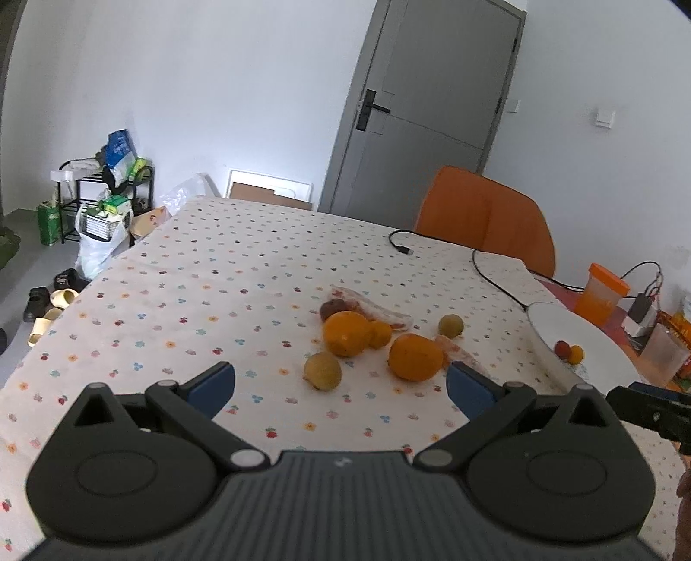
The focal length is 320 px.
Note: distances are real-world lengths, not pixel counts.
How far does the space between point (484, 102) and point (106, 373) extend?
79.59 inches

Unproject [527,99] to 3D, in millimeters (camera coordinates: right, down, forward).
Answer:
(987, -1016, 1294)

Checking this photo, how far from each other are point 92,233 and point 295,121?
121.0 cm

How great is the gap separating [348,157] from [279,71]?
2.015ft

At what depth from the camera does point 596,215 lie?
908 millimetres

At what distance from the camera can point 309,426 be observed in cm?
19.2

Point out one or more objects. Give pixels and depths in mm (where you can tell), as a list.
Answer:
- dark reddish fruit [333, 309]
- greenish-brown round fruit [323, 370]: 217 mm
- counter [182, 276]: 294 mm
- large orange [346, 333]: 248 mm

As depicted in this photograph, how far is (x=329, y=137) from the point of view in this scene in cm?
158.5

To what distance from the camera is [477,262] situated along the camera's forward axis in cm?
58.1

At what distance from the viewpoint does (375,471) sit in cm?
5.5

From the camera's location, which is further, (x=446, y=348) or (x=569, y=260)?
(x=569, y=260)

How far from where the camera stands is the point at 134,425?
0.202 feet

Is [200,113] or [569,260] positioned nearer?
[569,260]

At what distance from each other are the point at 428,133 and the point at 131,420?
1.854m

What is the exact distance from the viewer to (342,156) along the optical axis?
64.06 inches

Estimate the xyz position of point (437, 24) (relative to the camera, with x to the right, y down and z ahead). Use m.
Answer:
(0.515, -1.457, 1.272)

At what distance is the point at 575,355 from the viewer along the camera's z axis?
32.2cm

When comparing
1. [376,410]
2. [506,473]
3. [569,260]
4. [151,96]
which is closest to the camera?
[506,473]
